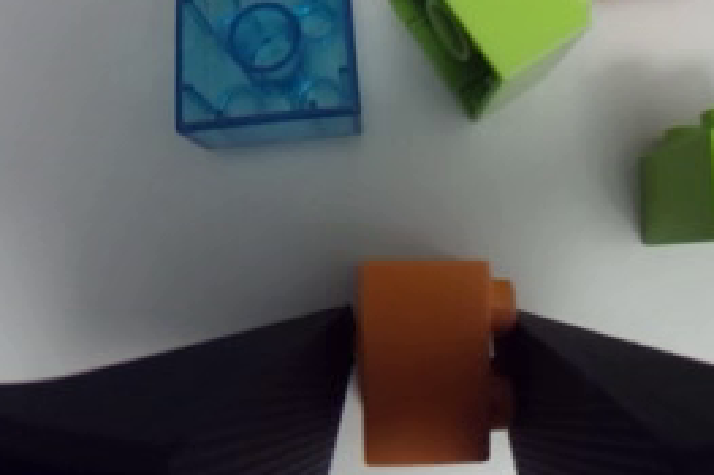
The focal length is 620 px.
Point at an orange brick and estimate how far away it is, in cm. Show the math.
Position in the image: (427, 348)
Edges: (359, 363), (495, 363)
Span in pixels = 495 - 359 = 136 px
Physical span: about 2.0 cm
Distance from the camera = focal length * physical span / span in pixels = 620 * 2.0 / 136 = 9.1 cm
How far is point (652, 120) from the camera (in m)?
0.128
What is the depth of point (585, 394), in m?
0.061
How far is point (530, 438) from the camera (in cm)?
8.1
